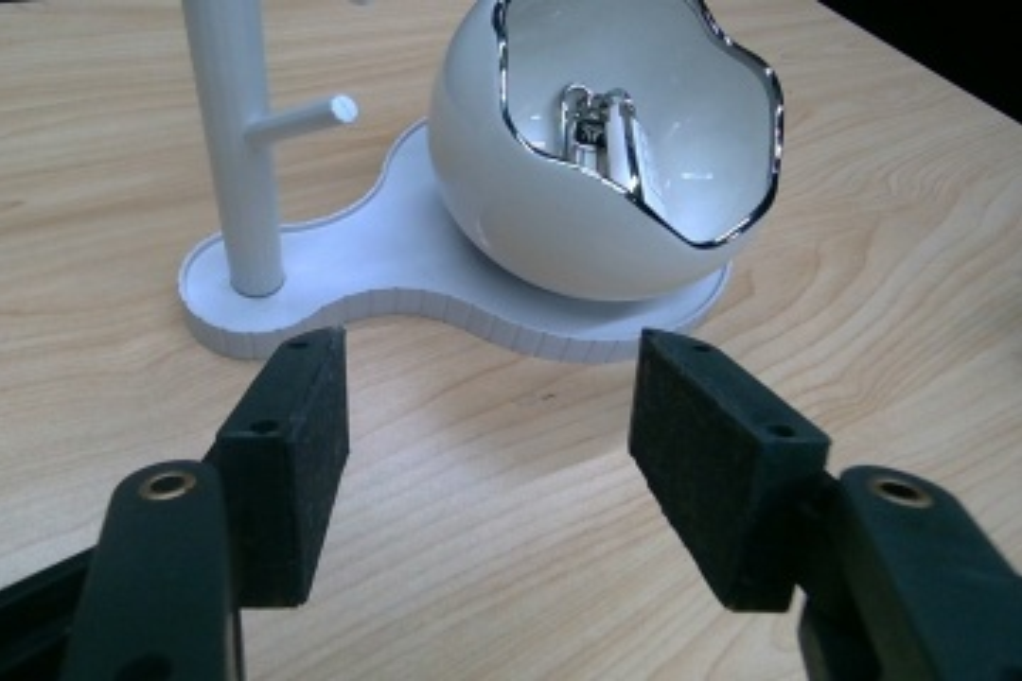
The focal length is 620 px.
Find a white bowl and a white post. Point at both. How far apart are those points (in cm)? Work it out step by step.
White bowl: at (606, 236), depth ≈ 19.2 cm
White post: at (225, 26), depth ≈ 15.8 cm
Offset in the image plane ≈ 11.8 cm
Depth offset = 19.2 - 15.8 = 3.4 cm
Straight-line distance = √(offset in the image plane² + depth offset²) = √(11.8² + 3.4²) = 12.3 cm
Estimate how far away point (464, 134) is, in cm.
20.4
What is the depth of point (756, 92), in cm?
24.0
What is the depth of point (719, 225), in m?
0.233
